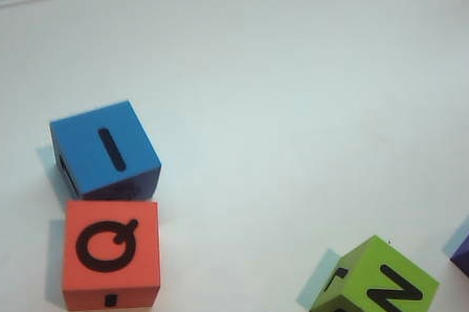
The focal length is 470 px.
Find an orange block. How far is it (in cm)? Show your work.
Location: (112, 239)
Opposite edges: (111, 201), (111, 307)
Size in the image = 307 − 201 = 106 px
Actual size ≈ 6.3 cm
Depth = focal length × actual size / size in the image = 470 × 6.3 / 106 = 27.9 cm
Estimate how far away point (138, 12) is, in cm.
40.3
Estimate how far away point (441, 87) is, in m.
0.457
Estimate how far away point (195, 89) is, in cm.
38.3
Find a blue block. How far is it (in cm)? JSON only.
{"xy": [107, 160], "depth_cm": 28.2}
